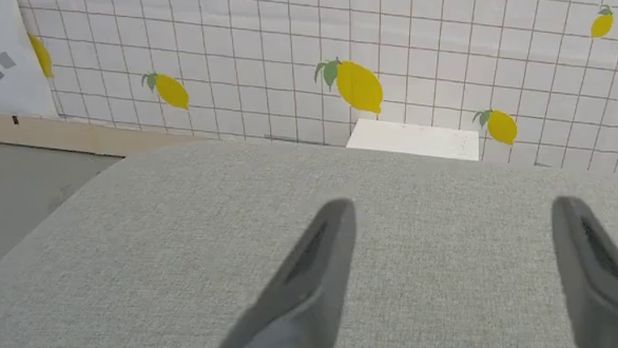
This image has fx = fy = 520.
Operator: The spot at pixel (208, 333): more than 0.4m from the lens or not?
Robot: No.
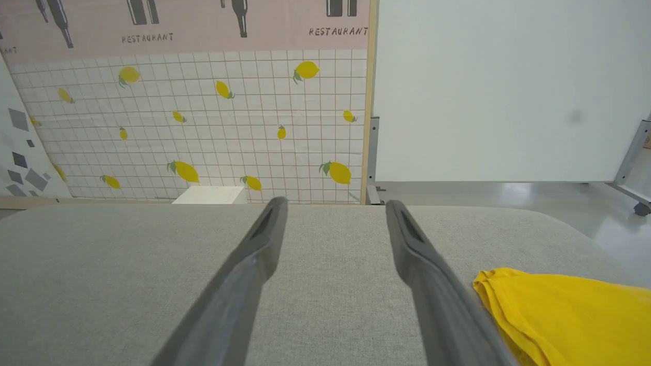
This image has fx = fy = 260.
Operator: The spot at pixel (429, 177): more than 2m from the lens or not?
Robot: No.
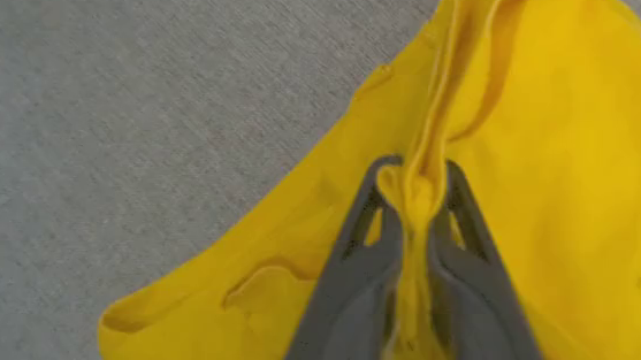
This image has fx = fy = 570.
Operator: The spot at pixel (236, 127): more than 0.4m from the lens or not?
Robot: No.
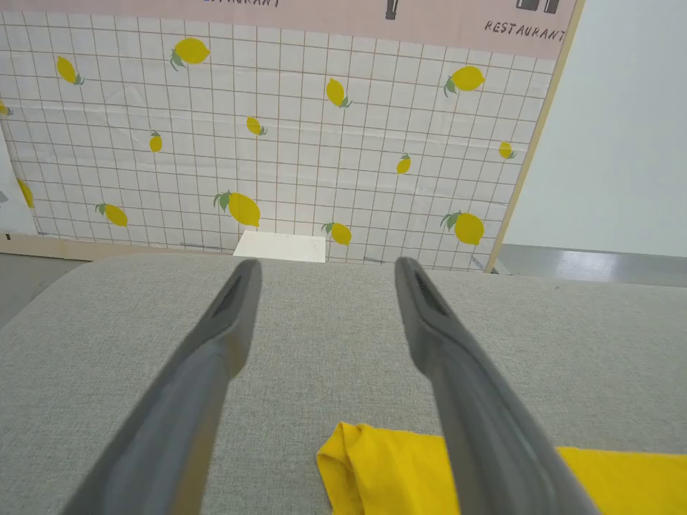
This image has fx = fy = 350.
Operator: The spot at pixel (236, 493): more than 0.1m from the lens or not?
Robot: Yes.
